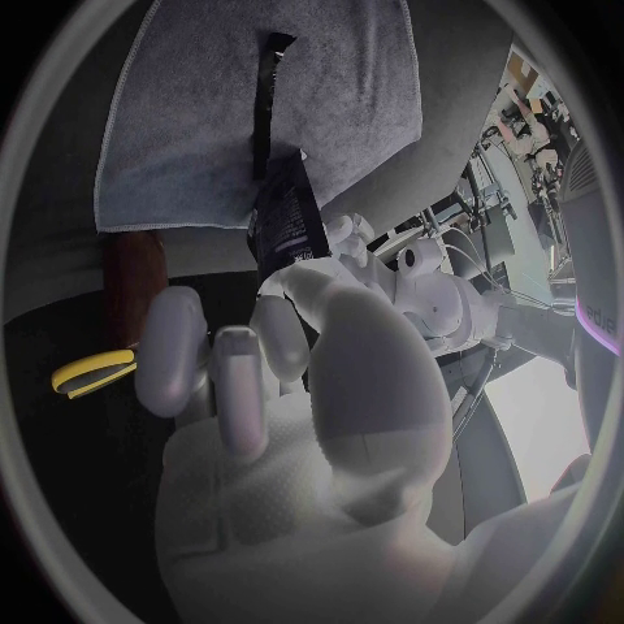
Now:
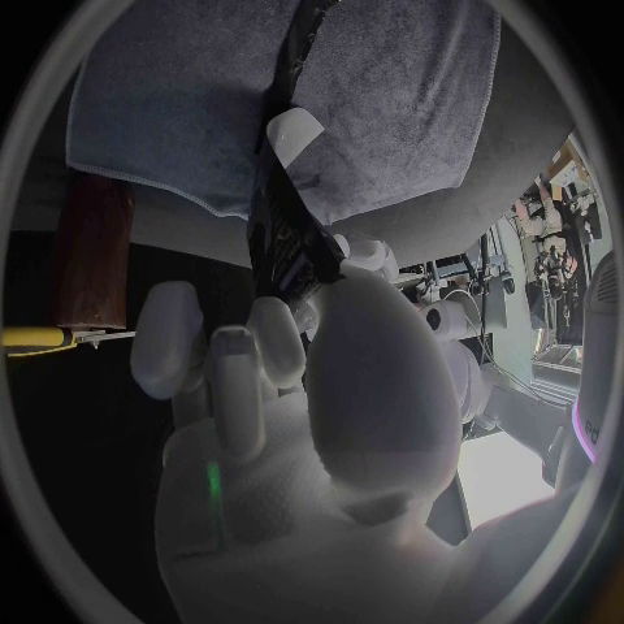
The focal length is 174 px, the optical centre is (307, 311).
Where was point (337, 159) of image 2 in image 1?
[311, 159]
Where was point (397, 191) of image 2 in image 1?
[367, 163]
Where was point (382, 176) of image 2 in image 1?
[351, 157]
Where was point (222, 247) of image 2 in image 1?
[236, 258]
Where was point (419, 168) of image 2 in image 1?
[379, 139]
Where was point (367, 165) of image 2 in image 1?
[335, 155]
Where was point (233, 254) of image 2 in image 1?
[245, 261]
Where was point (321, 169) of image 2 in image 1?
hidden
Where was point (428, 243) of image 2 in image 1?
[413, 195]
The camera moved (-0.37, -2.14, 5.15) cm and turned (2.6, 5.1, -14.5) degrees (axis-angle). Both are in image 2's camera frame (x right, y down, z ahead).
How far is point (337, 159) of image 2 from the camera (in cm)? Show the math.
Match in image 1: (311, 159)
Lens distortion: too large to triangulate
Estimated depth ≈ 14.5 cm
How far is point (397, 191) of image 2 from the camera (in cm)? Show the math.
Match in image 1: (367, 163)
Lens distortion: too large to triangulate
Estimated depth ≈ 19.4 cm
